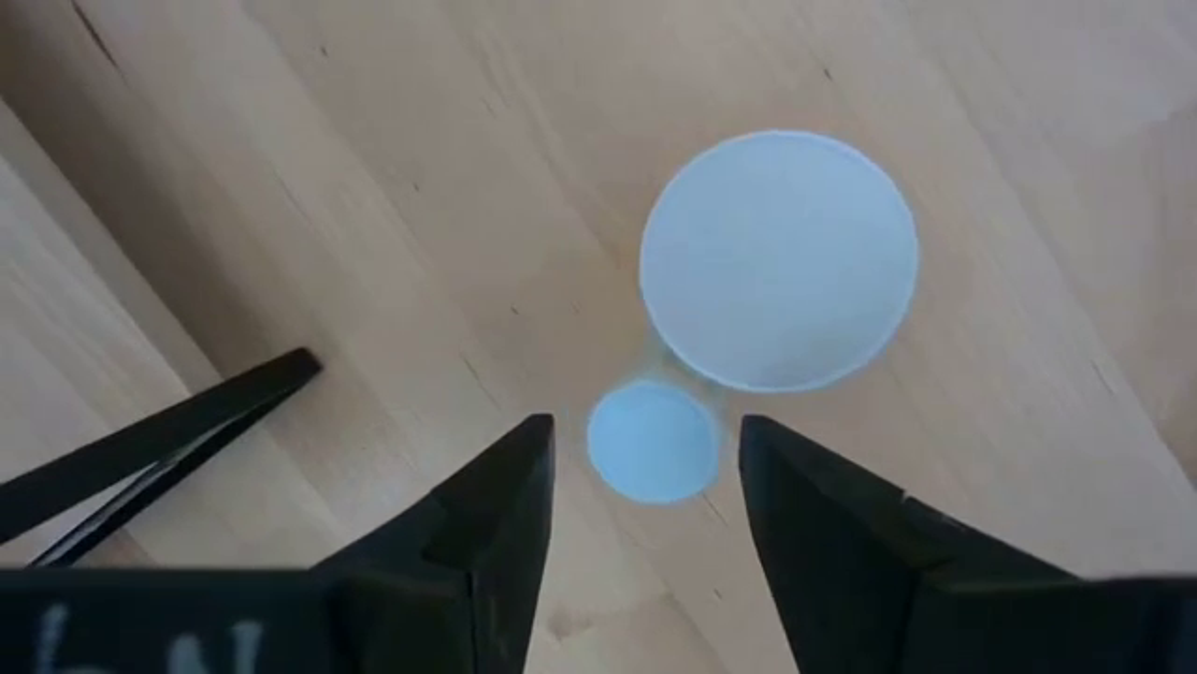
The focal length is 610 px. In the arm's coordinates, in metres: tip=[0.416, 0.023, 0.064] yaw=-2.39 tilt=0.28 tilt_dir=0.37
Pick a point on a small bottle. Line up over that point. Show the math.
Small bottle: at (651, 444)
Where the gripper would land: (662, 418)
Error right in the image ≈ -0.003 m
Error up in the image ≈ -0.006 m
Image right, in the arm's axes = (cos(yaw), sin(yaw)) = (cos(-2.39), sin(-2.39)) = (-0.731, -0.683)
Image up, in the arm's axes = (-sin(yaw), cos(yaw)) = (0.683, -0.731)
Move = error right · image right + error up · image up = -0.003 · (-0.731, -0.683) + (-0.006) · (0.683, -0.731) = (-0.002, 0.006) m
New position = tip + move = (0.416, 0.023) + (-0.002, 0.006) = (0.414, 0.029) m
Distance to move = √((-0.002)² + 0.006²) = 0.006 m
Already lined up (within 0.02 m)? 0.006 < 0.02, so yes
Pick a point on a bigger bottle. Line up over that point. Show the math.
Bigger bottle: at (780, 261)
Where the gripper would land: (662, 418)
Error right in the image ≈ 0.019 m
Error up in the image ≈ 0.032 m
Image right, in the arm's axes = (cos(yaw), sin(yaw)) = (cos(-2.39), sin(-2.39)) = (-0.731, -0.683)
Image up, in the arm's axes = (-sin(yaw), cos(yaw)) = (0.683, -0.731)
Move = error right · image right + error up · image up = 0.019 · (-0.731, -0.683) + 0.032 · (0.683, -0.731) = (0.008, -0.036) m
New position = tip + move = (0.416, 0.023) + (0.008, -0.036) = (0.424, -0.013) m
Distance to move = √(0.008² + (-0.036)²) = 0.037 m
Already lined up (within 0.02 m)? 0.037 ≥ 0.02, so no
